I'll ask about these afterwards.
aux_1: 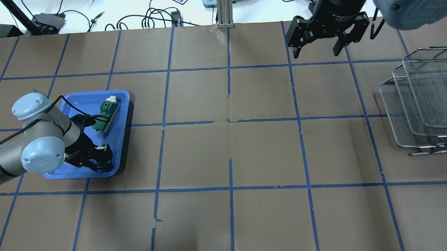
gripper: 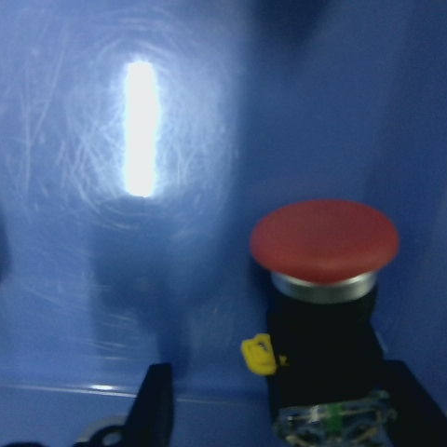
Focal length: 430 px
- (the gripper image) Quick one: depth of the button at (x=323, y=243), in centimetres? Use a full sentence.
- The distance between the lens and the button at (x=323, y=243) is 11.3 cm.
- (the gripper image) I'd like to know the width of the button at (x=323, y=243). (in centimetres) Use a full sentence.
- To grasp the button at (x=323, y=243), the gripper must open about 4.0 cm.
